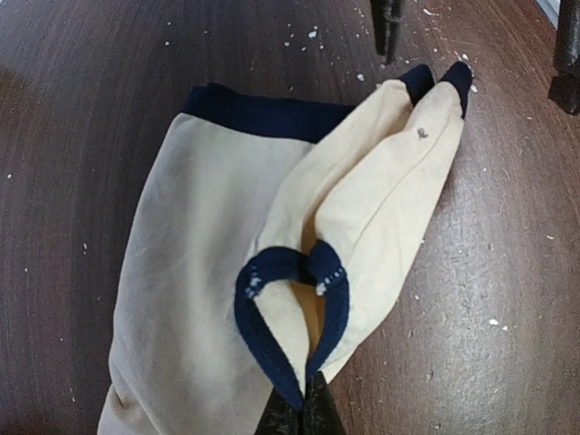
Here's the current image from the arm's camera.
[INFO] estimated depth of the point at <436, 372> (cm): 10.7
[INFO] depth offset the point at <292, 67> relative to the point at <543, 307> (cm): 3.5
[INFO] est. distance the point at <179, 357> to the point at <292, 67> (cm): 14.6
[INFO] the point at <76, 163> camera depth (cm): 14.5
